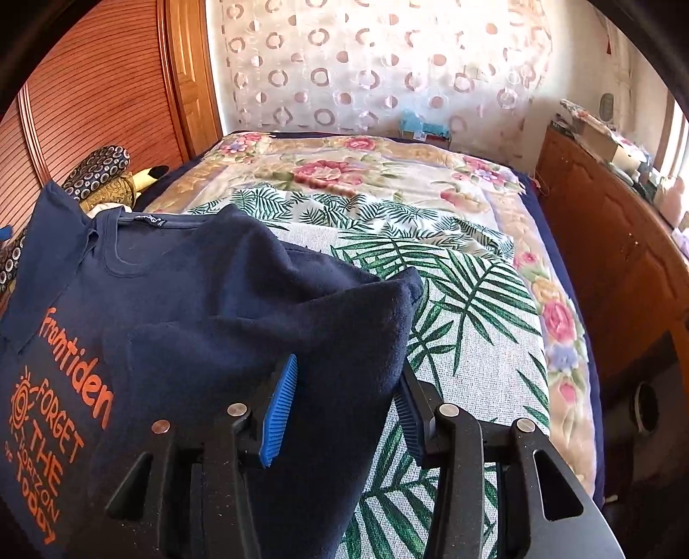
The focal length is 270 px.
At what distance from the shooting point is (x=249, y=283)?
147 mm

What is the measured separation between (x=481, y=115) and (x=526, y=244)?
119.3cm

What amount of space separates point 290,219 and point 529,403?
0.59 metres

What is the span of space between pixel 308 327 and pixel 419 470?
81 millimetres

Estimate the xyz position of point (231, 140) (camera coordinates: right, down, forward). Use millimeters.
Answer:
(-529, -719, 1032)

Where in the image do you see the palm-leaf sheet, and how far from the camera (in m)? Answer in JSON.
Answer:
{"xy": [474, 318], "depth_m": 0.139}

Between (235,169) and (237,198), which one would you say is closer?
(237,198)

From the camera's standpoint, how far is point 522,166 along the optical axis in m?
1.33

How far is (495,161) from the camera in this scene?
54.71 inches

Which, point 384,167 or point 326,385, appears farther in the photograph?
point 384,167

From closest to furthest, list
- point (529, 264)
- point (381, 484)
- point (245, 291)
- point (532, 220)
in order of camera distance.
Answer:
point (381, 484) → point (245, 291) → point (529, 264) → point (532, 220)

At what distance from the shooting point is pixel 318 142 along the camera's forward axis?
3.349ft

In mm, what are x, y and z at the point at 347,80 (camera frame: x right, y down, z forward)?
(24, -1341, 1289)

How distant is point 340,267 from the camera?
150 mm

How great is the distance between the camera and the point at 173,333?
0.397 feet

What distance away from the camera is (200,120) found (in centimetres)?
146.0

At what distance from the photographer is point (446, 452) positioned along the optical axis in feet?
0.21

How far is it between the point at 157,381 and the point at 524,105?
192.5 cm
